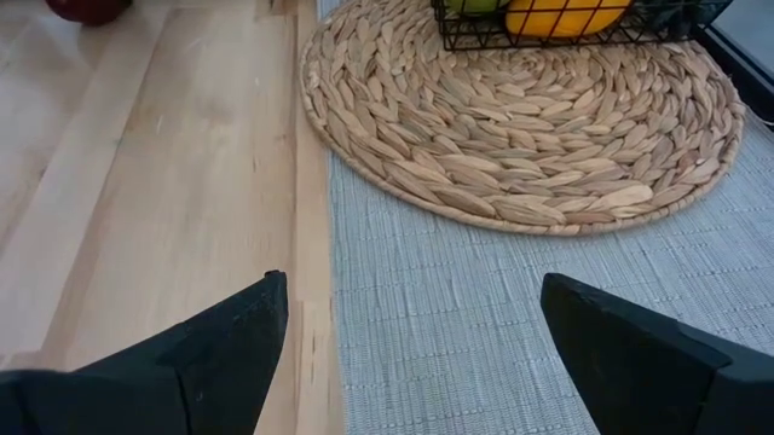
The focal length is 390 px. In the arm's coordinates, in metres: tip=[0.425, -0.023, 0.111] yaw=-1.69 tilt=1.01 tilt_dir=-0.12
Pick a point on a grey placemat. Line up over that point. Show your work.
Grey placemat: pixel (452, 369)
Where the gripper would land: (404, 393)
Error right in the picture ≈ 0.027 m
Error up in the picture ≈ 0.012 m
Picture right, in the arm's axes = (cos(yaw), sin(yaw)) = (cos(-1.69), sin(-1.69)) = (-0.119, -0.993)
Picture up, in the arm's axes = (-sin(yaw), cos(yaw)) = (0.993, -0.119)
Move = error right × picture right + error up × picture up = 0.027 × (-0.119, -0.993) + 0.012 × (0.993, -0.119) = (0.009, -0.028) m
Target = tip + move = (0.425, -0.023) + (0.009, -0.028) = (0.434, -0.051) m
Distance to move = √(0.009² + (-0.028)²) = 0.029 m
Already lined up (within 0.02 m)? 0.029 ≥ 0.02, so no
